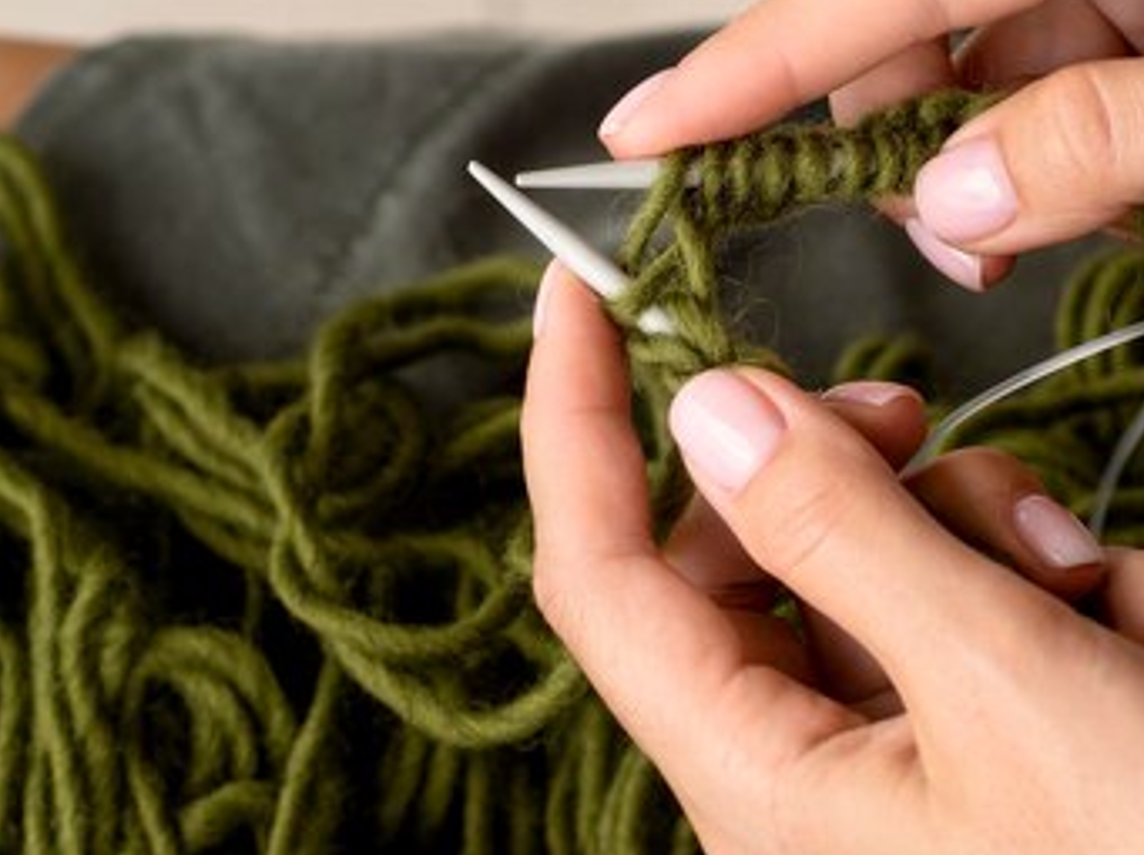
### What's the depth of the circular knitting needle seen at 568,246 in this frame? (Unit: centimetres) Return JSON.
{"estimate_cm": 44.2}

